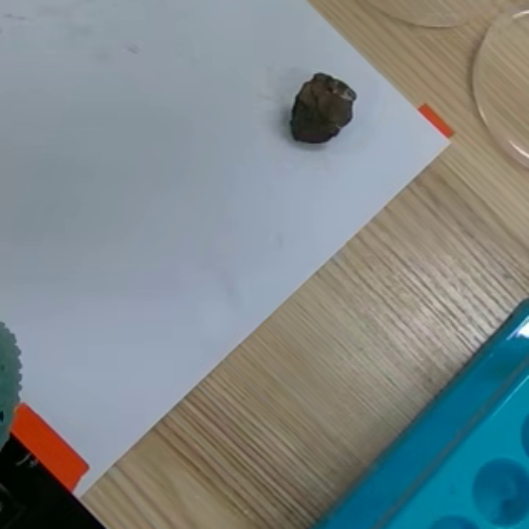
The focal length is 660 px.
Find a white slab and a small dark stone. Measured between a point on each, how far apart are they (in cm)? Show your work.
White slab: pixel (44, 142), depth: about 25.6 cm
Small dark stone: pixel (322, 109), depth: about 26.3 cm
Difference in the image plane: about 11.1 cm
Depth difference = 26.3 - 25.6 = 0.7 cm
Distance = sqrt(difference in the image plane^2 + depth difference^2) = sqrt(11.1^2 + 0.7^2) = 11.1 cm
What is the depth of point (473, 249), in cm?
28.4
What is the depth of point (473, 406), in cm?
25.2
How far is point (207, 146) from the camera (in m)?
0.270
